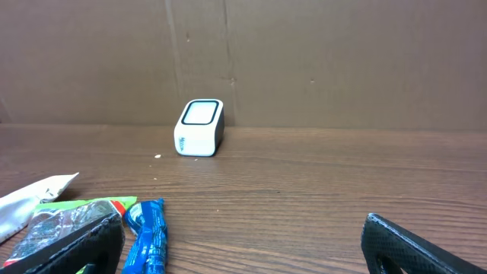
the white rounded-square plastic scanner at (200, 126) horizontal side vs hand ... Left.
lateral gap to the blue foil packet at (144, 215) ... Left by 12.1 cm.
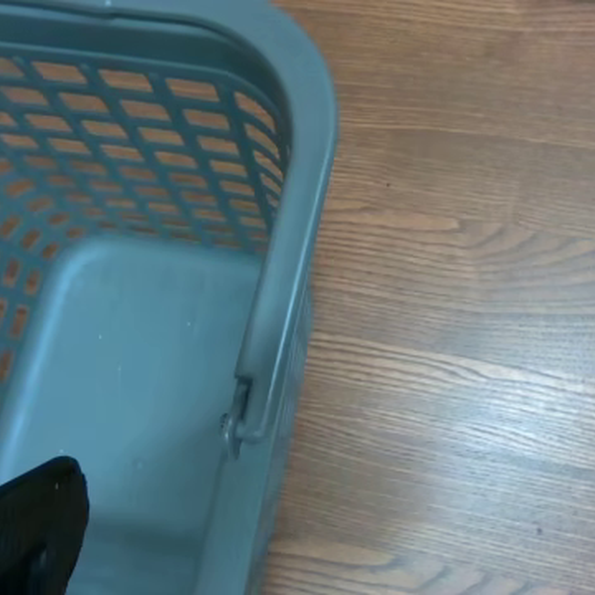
the grey basket at (83, 142) horizontal side vs hand ... Left.
